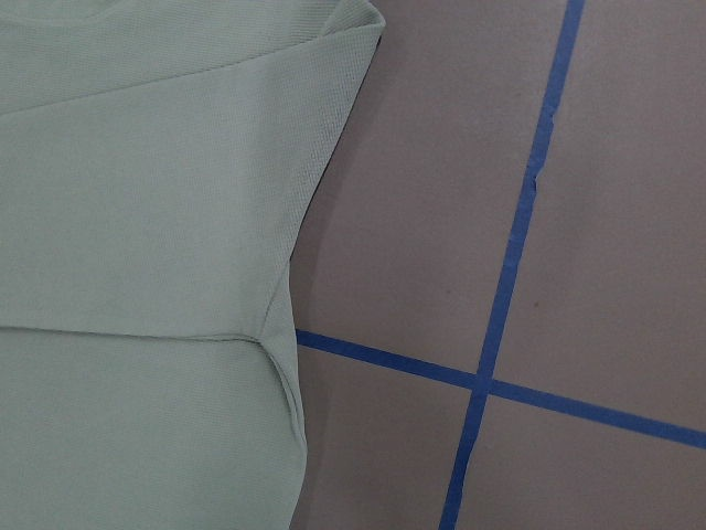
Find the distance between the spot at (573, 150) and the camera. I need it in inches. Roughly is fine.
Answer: 13 in
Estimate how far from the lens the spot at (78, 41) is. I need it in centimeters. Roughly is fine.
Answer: 37 cm
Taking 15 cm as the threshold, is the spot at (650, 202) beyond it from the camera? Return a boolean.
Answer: True
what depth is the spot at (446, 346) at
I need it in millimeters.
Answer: 328 mm
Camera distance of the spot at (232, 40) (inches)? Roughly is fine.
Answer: 14 in
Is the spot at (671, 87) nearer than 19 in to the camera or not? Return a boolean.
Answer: True
